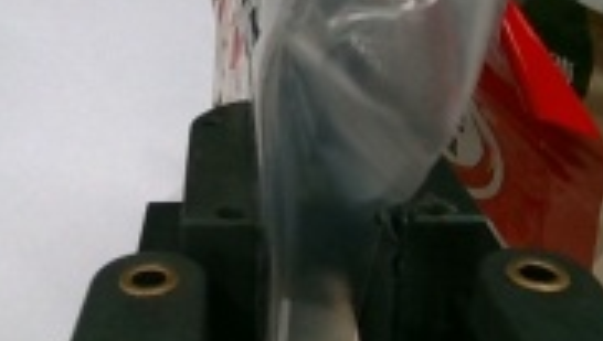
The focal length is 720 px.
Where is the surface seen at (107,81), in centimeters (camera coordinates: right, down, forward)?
(-12.3, -5.7, 44.5)

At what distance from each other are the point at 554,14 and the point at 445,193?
180 millimetres

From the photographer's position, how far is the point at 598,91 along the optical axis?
0.820 ft

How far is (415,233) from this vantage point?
81 millimetres

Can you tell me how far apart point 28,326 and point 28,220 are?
6.3 cm

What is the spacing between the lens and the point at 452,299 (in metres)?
0.084

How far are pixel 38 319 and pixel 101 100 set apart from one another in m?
0.149

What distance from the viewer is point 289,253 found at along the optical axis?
0.290ft

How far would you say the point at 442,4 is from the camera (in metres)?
0.081

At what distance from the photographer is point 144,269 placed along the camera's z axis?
0.076m

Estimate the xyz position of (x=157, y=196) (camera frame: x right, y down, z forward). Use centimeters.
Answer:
(-7.9, 1.4, 39.1)

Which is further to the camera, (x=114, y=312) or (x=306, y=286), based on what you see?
(x=306, y=286)

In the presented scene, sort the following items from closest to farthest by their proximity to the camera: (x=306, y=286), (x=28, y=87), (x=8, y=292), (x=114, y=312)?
(x=114, y=312), (x=306, y=286), (x=8, y=292), (x=28, y=87)

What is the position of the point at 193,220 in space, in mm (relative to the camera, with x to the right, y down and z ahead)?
(-12, 5, 81)

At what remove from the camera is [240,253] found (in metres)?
0.081

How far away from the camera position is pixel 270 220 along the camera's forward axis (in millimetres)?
86

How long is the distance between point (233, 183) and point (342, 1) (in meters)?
0.026

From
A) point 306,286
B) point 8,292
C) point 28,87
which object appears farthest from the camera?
point 28,87

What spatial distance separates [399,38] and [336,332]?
0.039 metres

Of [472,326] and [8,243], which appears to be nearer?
[472,326]

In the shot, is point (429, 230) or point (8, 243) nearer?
point (429, 230)

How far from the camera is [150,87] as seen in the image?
0.443m

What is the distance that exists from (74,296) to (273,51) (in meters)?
0.296
